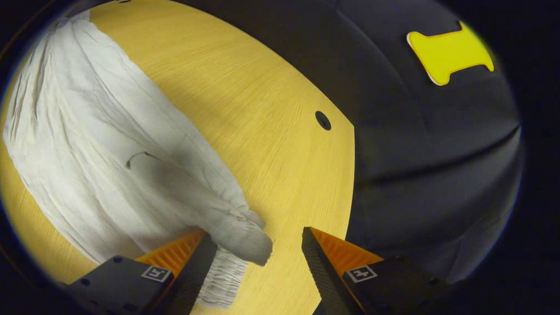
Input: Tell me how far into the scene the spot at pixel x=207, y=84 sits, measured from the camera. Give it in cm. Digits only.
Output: 21
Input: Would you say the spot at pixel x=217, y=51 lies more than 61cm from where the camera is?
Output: No.
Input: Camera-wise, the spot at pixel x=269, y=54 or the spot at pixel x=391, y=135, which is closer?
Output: spot at pixel x=269, y=54
